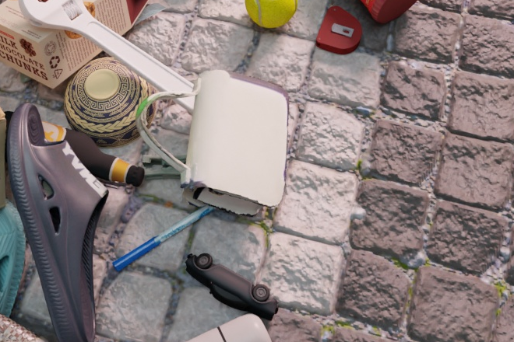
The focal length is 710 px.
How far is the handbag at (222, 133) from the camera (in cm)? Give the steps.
Opposite edges: (139, 131), (289, 131)
True size: about 16.7 cm
Size in pixels = 289 - 139 = 150 px
Distance from the camera = focal length * true size / size in pixels = 710 * 16.7 / 150 = 79.0 cm
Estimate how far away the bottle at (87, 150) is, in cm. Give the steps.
Opposite edges: (41, 126), (141, 184)
True size: about 13.4 cm
Size in pixels = sqrt((141 - 41)^2 + (184 - 126)^2) = 116 px
Distance from the camera = focal length * true size / size in pixels = 710 * 13.4 / 116 = 82.0 cm
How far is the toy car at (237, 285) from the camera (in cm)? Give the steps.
Opposite edges: (185, 261), (276, 312)
True size: about 11.3 cm
Size in pixels = sqrt((276 - 185)^2 + (312 - 261)^2) = 104 px
Distance from the camera = focal length * true size / size in pixels = 710 * 11.3 / 104 = 77.1 cm
